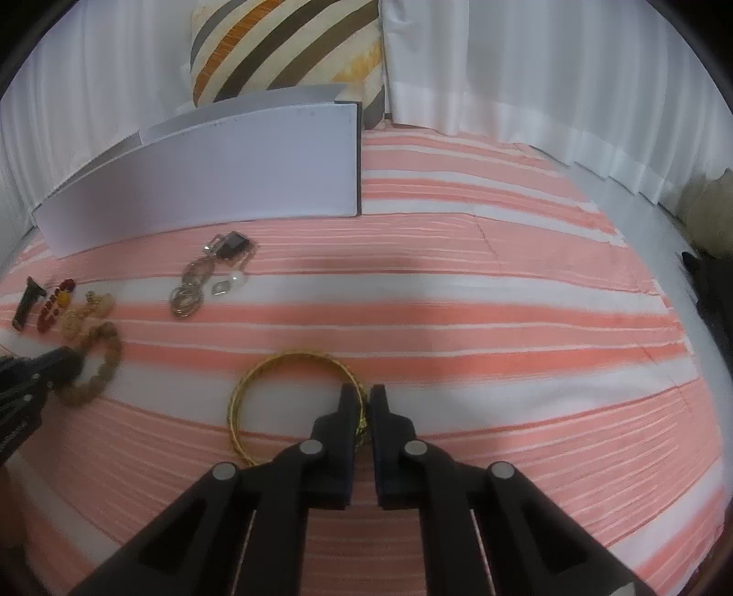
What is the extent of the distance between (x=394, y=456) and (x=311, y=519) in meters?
0.051

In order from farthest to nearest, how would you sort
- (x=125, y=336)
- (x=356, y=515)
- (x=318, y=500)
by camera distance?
(x=125, y=336) → (x=356, y=515) → (x=318, y=500)

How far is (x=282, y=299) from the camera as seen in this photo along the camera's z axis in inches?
6.55

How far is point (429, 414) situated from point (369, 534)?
6.0cm

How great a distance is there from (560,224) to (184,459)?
14.54 inches

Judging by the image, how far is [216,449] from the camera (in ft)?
0.351

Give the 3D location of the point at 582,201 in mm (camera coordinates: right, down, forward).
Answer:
(324, -168, 293)

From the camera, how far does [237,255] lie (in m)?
0.186

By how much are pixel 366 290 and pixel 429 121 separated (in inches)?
18.49

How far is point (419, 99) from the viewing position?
40.8cm

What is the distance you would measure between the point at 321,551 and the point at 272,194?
238 millimetres

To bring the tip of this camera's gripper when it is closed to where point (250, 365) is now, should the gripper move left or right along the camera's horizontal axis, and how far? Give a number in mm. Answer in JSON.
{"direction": "left", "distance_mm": 59}

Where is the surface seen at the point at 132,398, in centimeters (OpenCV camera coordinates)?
(-13.4, 4.8, 11.9)

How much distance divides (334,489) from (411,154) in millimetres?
393

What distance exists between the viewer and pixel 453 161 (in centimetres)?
33.3

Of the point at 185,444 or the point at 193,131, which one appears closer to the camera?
the point at 185,444

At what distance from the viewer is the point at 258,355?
14.1cm

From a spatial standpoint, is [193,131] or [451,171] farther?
[451,171]

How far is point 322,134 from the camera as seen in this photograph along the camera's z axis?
0.559ft

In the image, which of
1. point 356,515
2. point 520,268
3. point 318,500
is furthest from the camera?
point 520,268

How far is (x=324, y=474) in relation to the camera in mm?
69

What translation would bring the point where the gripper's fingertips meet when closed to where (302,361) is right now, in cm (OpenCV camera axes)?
(-3.1, -1.4, 1.0)

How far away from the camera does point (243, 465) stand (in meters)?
0.104

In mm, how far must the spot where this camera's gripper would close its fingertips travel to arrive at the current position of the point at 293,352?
41

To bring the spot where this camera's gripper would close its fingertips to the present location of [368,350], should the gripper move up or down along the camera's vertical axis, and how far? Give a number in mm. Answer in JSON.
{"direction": "up", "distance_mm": 19}

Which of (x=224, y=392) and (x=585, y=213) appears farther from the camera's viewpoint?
(x=585, y=213)

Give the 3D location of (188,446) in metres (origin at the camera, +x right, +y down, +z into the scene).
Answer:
(-0.083, 0.062, 0.106)
